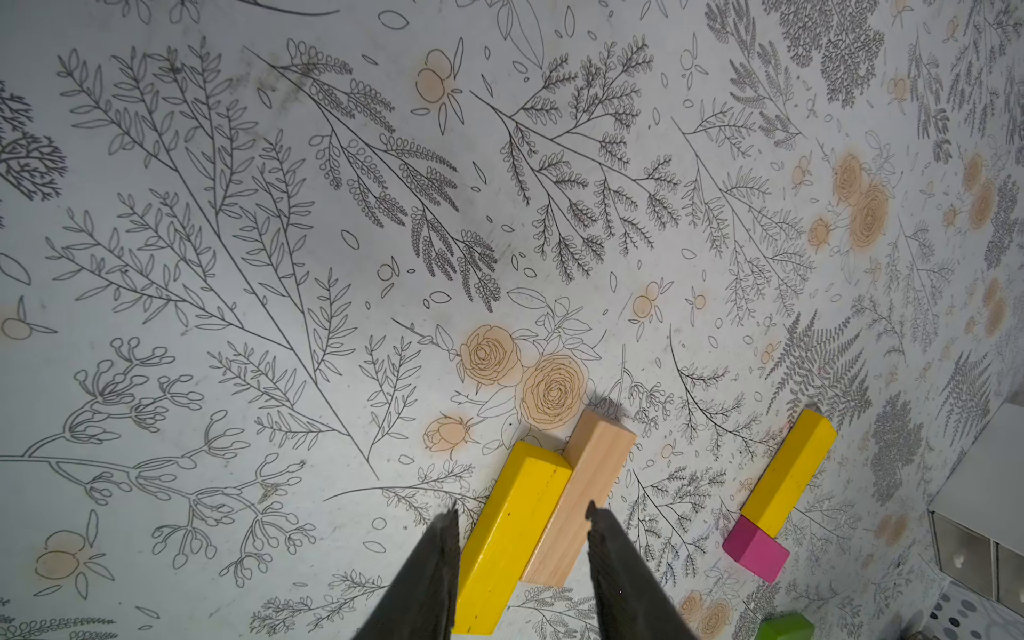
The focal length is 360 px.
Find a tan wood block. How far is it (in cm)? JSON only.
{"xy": [587, 487], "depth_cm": 18.9}
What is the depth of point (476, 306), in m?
0.160
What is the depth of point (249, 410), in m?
0.135
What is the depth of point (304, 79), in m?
0.120
